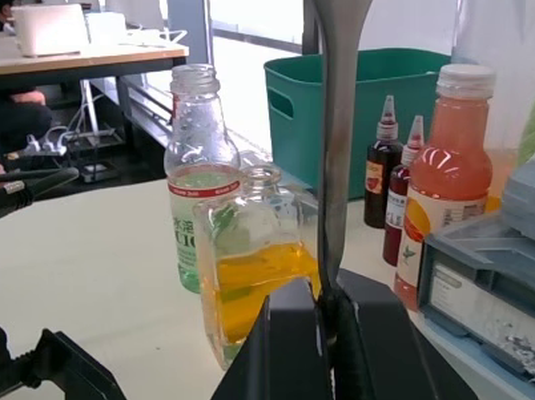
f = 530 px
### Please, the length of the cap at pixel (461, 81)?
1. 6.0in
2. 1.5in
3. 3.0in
2

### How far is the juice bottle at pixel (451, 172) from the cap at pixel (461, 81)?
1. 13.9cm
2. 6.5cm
2

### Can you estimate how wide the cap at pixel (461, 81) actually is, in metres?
0.024m.

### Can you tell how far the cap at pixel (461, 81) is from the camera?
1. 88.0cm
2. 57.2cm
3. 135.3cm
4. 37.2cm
4

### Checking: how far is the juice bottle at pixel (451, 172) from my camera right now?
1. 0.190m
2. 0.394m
2

